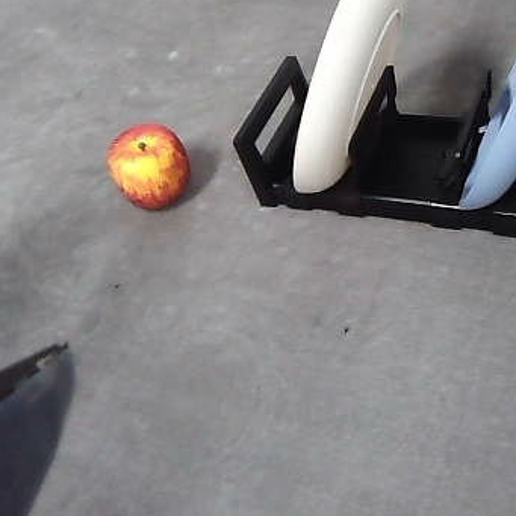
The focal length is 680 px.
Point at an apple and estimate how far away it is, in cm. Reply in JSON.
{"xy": [149, 164], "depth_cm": 59.5}
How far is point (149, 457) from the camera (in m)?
0.474
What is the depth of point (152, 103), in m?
0.750
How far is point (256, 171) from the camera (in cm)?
58.3
